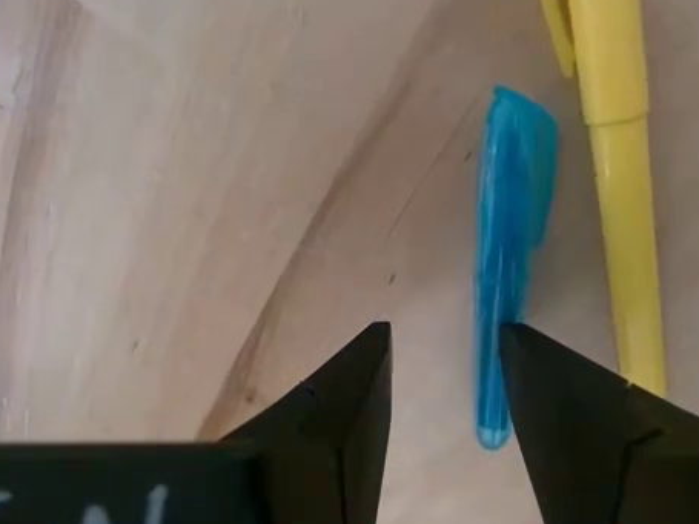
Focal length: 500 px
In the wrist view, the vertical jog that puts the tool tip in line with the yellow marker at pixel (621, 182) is 3.6 centimetres up.
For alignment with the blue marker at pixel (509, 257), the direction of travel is right.
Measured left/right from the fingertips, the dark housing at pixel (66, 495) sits 3.5 centimetres to the left.
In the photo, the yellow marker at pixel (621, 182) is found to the right of the gripper.
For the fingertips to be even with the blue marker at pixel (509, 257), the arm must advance 1.1 centimetres.
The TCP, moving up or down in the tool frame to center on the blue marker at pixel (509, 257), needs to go 1.7 centimetres up.
